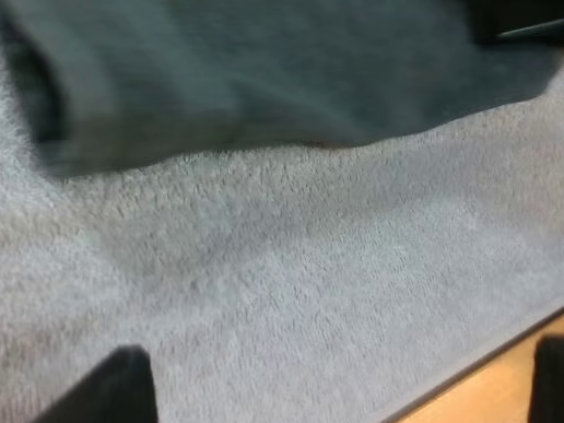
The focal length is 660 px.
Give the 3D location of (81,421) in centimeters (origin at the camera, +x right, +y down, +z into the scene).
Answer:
(-2.1, 2.2, 7.1)

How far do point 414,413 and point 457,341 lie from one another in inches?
2.11

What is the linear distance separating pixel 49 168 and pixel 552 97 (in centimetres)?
35.6

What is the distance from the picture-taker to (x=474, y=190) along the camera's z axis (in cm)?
41.9

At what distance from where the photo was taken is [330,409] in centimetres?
33.7

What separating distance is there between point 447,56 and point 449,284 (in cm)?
13.9

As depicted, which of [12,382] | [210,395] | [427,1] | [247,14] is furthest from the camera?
[427,1]

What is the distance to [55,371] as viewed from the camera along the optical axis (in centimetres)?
27.3

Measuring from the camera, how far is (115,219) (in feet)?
0.965

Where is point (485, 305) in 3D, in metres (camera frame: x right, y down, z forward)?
(0.126, 0.058, 0.408)

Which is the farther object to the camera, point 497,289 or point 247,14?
point 497,289

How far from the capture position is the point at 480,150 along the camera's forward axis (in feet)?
1.402

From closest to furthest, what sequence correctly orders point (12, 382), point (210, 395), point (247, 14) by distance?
point (12, 382)
point (210, 395)
point (247, 14)

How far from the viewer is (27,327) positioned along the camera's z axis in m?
0.270

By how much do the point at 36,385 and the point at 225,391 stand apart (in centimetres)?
8.2

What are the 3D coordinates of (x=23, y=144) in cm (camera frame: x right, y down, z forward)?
(-10.5, -2.7, 27.9)

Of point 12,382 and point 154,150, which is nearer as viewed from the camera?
point 12,382

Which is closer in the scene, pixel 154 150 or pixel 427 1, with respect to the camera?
pixel 154 150

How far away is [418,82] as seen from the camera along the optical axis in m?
0.392

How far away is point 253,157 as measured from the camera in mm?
336

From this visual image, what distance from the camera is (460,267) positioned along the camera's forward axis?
0.402m

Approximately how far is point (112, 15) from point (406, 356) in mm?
231

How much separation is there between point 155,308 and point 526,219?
0.265 meters
